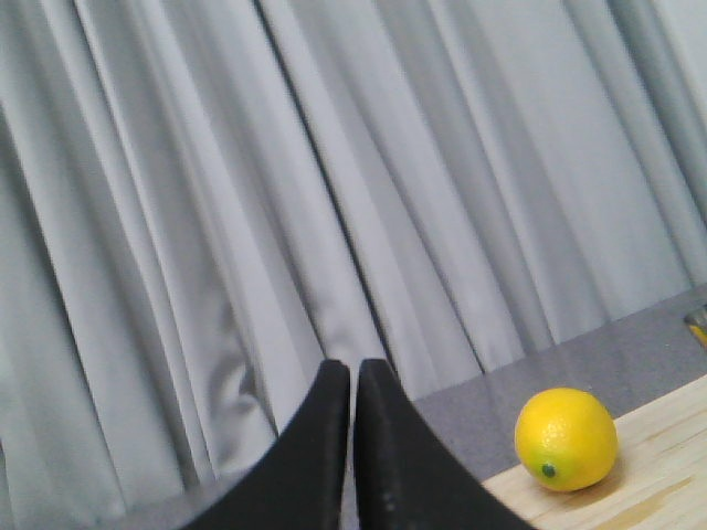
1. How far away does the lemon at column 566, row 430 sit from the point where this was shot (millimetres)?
360 millimetres
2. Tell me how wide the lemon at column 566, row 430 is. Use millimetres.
69 millimetres
